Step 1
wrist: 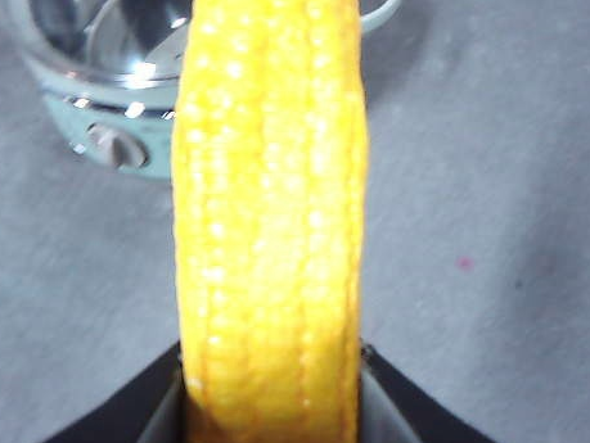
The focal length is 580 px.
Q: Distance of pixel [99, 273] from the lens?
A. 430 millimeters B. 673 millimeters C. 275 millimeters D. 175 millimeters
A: A.
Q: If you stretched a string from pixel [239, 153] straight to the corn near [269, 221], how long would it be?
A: 12 millimeters.
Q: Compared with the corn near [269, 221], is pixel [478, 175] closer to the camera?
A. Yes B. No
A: B.
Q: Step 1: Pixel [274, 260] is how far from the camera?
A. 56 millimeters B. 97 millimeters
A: B.
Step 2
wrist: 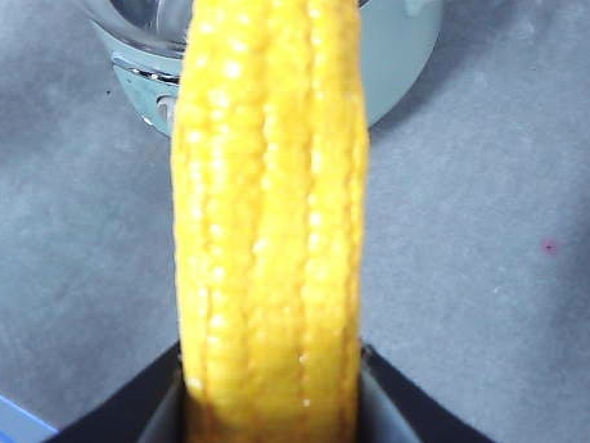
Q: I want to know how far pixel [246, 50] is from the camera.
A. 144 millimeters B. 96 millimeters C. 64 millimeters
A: B.
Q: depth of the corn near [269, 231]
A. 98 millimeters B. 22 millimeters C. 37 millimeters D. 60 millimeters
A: A.
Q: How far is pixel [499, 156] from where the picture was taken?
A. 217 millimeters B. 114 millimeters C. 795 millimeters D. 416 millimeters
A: D.
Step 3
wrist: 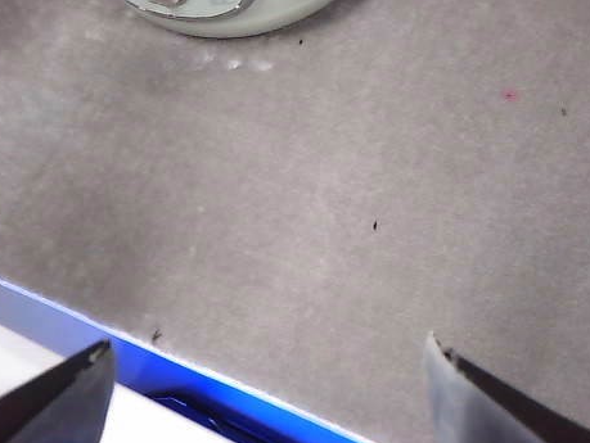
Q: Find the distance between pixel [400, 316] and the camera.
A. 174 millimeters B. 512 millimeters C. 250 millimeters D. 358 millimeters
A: D.
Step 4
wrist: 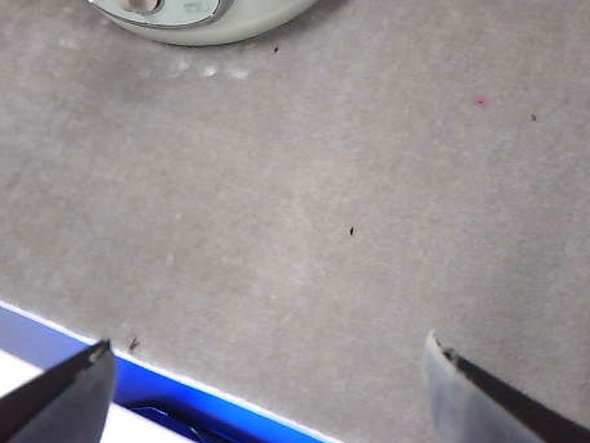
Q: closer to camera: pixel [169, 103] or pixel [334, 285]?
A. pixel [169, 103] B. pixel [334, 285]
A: B.
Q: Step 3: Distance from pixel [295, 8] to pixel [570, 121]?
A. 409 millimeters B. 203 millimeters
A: B.
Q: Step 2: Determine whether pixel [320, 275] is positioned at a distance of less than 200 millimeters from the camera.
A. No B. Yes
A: B.
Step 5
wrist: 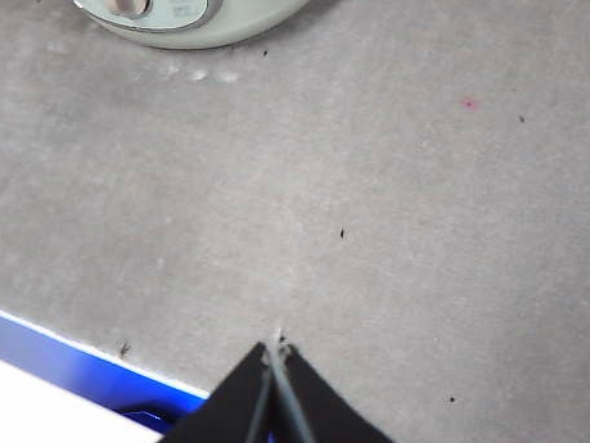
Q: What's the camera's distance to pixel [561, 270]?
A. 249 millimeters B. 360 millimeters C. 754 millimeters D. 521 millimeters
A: B.
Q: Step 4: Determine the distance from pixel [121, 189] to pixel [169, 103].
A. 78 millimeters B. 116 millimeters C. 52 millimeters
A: A.
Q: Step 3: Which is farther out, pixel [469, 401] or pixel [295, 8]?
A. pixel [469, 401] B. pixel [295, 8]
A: B.
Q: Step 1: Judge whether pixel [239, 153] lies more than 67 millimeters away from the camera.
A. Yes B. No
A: A.
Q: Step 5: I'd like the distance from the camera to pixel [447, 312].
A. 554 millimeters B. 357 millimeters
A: B.
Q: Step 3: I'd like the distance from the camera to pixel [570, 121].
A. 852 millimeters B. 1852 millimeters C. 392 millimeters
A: C.
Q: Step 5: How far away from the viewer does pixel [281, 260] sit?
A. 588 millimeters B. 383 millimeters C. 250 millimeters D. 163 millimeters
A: B.
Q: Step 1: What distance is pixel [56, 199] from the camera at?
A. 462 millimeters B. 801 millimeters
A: A.
